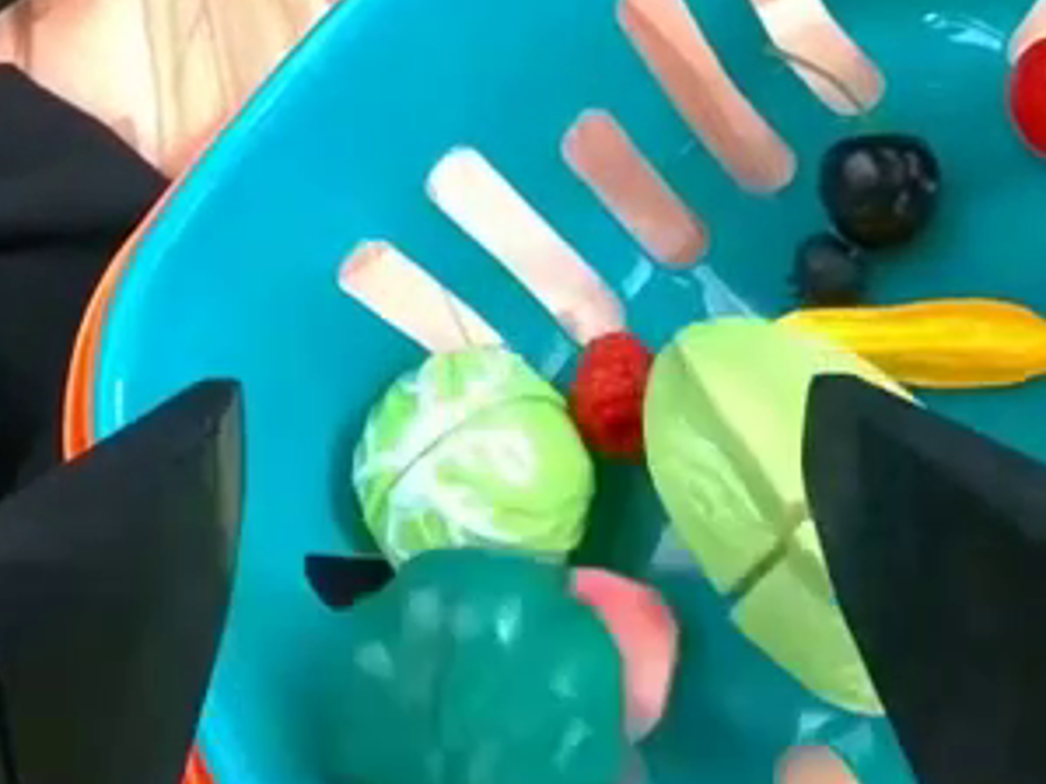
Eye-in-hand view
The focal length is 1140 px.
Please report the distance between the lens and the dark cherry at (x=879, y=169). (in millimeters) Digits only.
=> 232
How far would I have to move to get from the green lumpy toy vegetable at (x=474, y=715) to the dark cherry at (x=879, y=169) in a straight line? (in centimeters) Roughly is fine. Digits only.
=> 13
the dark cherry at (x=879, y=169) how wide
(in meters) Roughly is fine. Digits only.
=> 0.02
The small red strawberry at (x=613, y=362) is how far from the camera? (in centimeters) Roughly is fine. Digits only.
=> 25
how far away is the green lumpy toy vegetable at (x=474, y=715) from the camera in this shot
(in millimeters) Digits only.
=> 184
